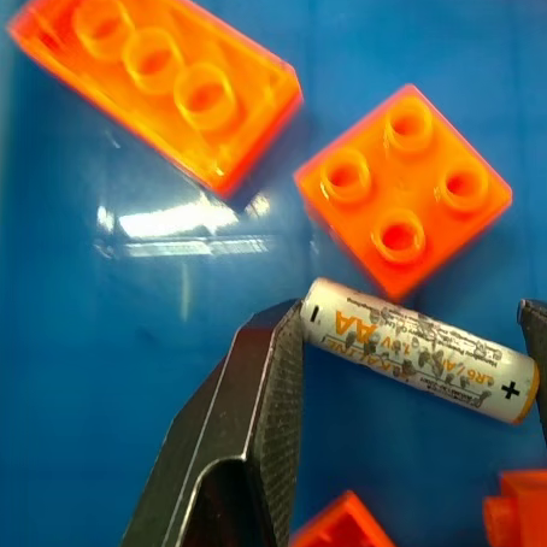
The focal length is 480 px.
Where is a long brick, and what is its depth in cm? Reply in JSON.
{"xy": [156, 84], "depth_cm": 9.8}
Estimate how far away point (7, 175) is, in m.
0.109
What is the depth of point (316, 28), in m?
0.117
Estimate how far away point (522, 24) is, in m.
0.120
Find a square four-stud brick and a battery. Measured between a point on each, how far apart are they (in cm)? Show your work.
Square four-stud brick: pixel (401, 188), depth ≈ 9.6 cm
Battery: pixel (416, 365), depth ≈ 9.5 cm
Gap across the image ≈ 3.6 cm
Depth gap = 9.6 − 9.5 = 0.1 cm
Total distance = √(gap across the image² + depth gap²) = √(3.6² + 0.1²) = 3.6 cm
